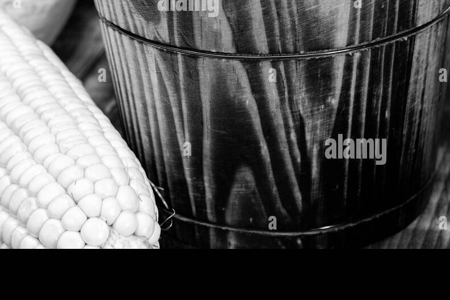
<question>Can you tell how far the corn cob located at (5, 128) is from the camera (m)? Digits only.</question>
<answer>0.558</answer>
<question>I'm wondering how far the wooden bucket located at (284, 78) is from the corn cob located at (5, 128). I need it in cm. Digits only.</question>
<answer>12.1</answer>
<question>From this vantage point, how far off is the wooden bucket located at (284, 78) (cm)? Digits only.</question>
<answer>52.4</answer>
